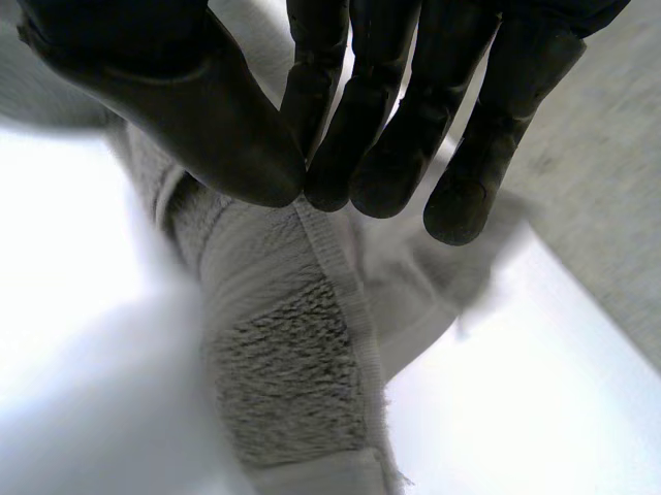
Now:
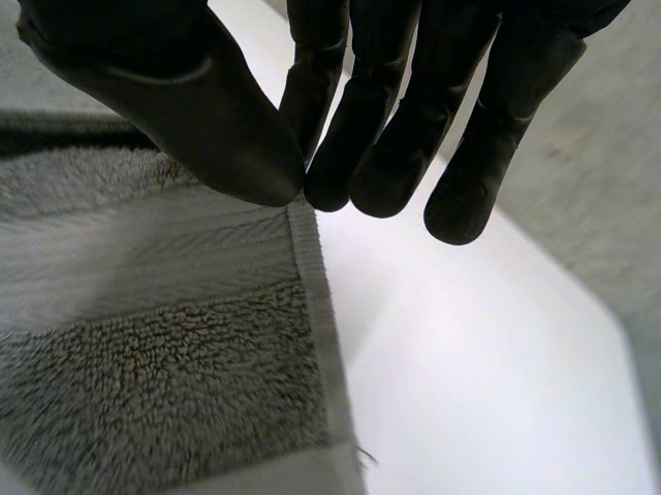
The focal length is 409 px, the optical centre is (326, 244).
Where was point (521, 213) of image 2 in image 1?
[633, 324]
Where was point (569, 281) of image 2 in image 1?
out of view
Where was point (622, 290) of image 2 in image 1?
out of view
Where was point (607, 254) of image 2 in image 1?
out of view
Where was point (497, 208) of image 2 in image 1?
[604, 312]
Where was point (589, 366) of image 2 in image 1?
out of view
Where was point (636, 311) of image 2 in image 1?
out of view
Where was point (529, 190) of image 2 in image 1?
[647, 300]
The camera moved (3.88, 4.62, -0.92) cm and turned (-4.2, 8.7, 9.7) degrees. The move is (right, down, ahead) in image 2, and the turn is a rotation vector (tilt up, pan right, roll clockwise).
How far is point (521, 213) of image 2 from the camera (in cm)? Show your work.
Same point in image 1: (633, 324)
Lens distortion: small
Corrected for the turn = (633, 324) rotated by (4.2, -8.7, -9.7) degrees = (549, 245)
Disparity in y = 245 - 213 = 32 px
Pixels from centre = 245 - 244 = 1 px
Depth = (focal length * move down - pixels from centre * move ahead) / disparity = (409 * 4.62 - 1 * (-0.92)) / 32 = (1889.58 - (-0.92)) / 32 = 1890.5 / 32 = 59.1 cm
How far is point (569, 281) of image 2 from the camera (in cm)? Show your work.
Same point in image 1: out of view, so can't triangulate
Depth by eye: about 56.5 cm
